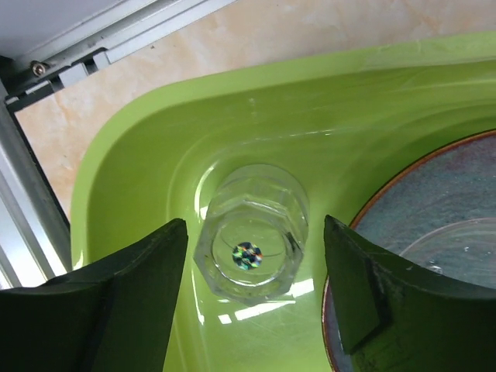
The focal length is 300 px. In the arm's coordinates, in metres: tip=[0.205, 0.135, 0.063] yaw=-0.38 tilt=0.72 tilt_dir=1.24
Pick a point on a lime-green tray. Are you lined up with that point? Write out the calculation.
Lime-green tray: at (342, 119)
Where the gripper would land if lowered straight down: (253, 225)
Error right in the picture ≈ 0.048 m
Error up in the picture ≈ 0.052 m
Picture right, in the arm's axes = (cos(yaw), sin(yaw)) = (cos(-0.38), sin(-0.38)) = (0.929, -0.371)
Picture up, in the arm's axes = (-sin(yaw), cos(yaw)) = (0.371, 0.929)
Move = error right × picture right + error up × picture up = 0.048 × (0.929, -0.371) + 0.052 × (0.371, 0.929) = (0.064, 0.031) m
New position = tip + move = (0.205, 0.135) + (0.064, 0.031) = (0.269, 0.166) m
Length of the move = √(0.064² + 0.031²) = 0.071 m
Lined up (within 0.02 m)? 0.071 ≥ 0.02, so no
